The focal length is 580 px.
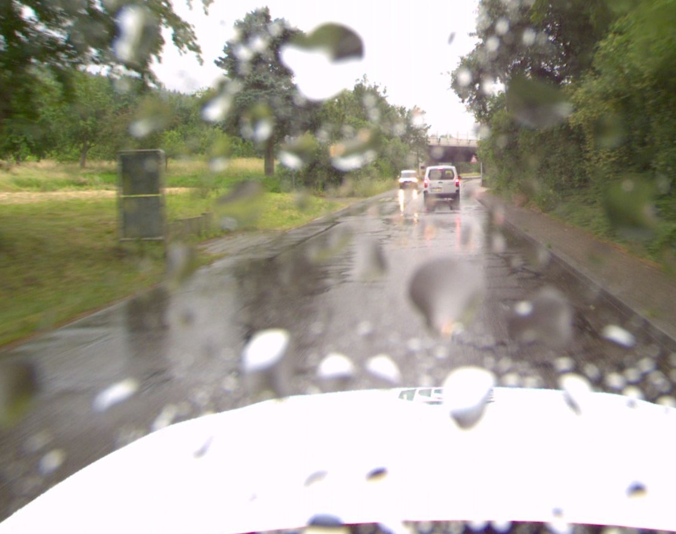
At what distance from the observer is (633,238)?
8.99 metres

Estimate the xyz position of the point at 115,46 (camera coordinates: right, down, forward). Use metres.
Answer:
(-3.61, -3.63, 9.93)

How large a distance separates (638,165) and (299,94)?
31.9 m

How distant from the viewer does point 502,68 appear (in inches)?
796

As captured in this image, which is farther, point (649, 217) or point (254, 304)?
point (649, 217)

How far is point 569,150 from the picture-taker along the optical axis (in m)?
14.6

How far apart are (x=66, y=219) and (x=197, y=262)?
413 centimetres

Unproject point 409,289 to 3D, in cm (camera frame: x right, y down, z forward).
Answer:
(97, 28, 762)

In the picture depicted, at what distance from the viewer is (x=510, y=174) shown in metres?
25.2

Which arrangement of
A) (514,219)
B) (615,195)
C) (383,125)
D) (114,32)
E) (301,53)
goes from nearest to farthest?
(114,32)
(615,195)
(514,219)
(301,53)
(383,125)

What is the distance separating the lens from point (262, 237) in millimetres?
15838

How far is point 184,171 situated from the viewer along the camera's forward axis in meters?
41.0

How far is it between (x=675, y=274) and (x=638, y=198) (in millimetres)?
4208

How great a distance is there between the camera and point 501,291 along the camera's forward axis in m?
7.31

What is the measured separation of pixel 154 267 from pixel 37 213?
17.0 feet

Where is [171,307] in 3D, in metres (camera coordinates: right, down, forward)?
(-2.99, 0.67, 11.87)

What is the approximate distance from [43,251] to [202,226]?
5.40m

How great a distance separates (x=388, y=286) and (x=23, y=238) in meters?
6.69

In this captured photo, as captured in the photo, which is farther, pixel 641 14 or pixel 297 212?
pixel 297 212

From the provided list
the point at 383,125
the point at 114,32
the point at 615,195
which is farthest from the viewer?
the point at 383,125

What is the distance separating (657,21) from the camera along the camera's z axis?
613cm

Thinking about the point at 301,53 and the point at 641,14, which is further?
the point at 301,53

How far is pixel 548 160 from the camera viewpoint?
55.6 feet
